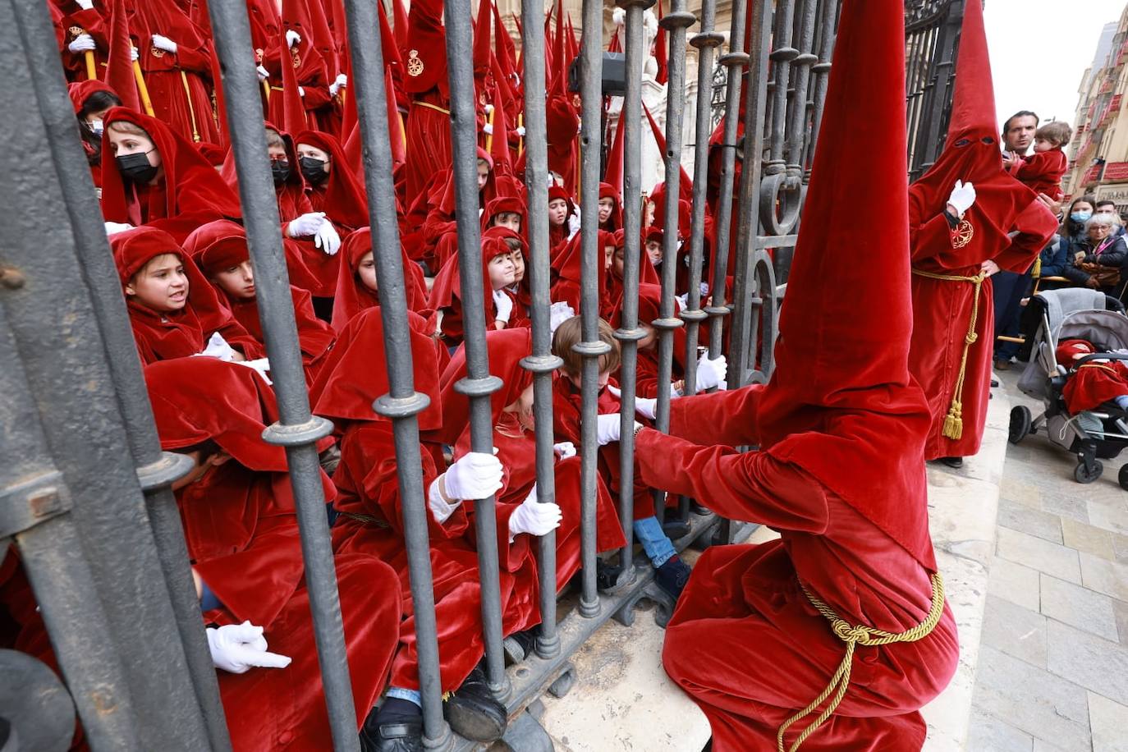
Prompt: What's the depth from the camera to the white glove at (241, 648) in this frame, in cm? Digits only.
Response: 109.8

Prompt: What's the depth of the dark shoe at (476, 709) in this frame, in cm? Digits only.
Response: 118.0

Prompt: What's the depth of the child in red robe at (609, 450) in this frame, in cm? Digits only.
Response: 183.2

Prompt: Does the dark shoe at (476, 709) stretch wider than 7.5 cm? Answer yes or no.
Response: yes

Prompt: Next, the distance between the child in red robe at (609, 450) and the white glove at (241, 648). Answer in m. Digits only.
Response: 1.009

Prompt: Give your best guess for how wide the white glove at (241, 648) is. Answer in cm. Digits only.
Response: 8.6

